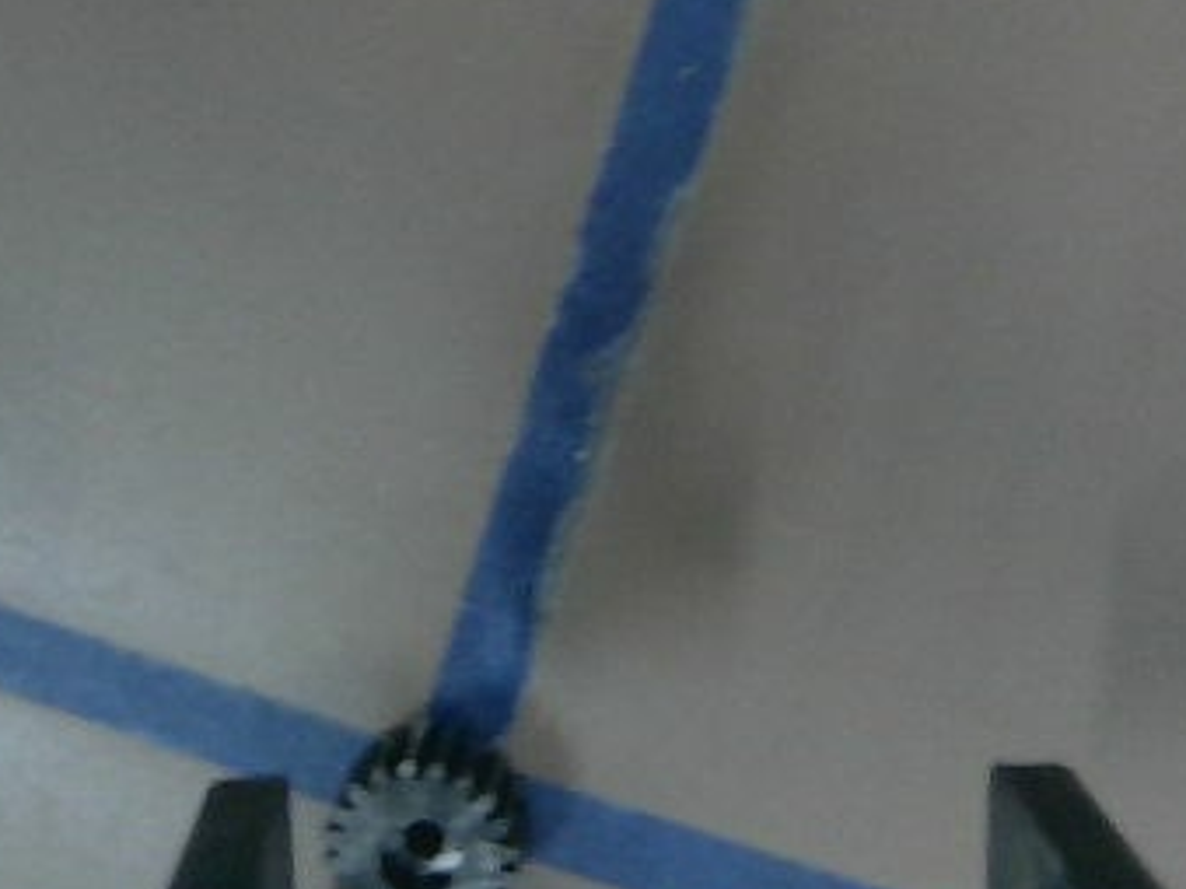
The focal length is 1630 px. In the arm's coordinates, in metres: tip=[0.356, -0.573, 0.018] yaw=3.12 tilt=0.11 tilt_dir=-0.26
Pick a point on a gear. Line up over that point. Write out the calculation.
Gear: at (425, 827)
Spot straight below the gripper: (642, 749)
Error right in the picture ≈ -0.024 m
Error up in the picture ≈ -0.009 m
Picture right, in the arm's axes = (cos(yaw), sin(yaw)) = (cos(3.12), sin(3.12)) = (-1.000, 0.022)
Picture up, in the arm's axes = (-sin(yaw), cos(yaw)) = (-0.022, -1.000)
Move = error right × picture right + error up × picture up = -0.024 × (-1.000, 0.022) + (-0.009) × (-0.022, -1.000) = (0.024, 0.008) m
New position = tip + move = (0.356, -0.573) + (0.024, 0.008) = (0.380, -0.565) m
Length of the move = √(0.024² + 0.008²) = 0.025 m
Already lined up (within 0.02 m)? 0.025 ≥ 0.02, so no
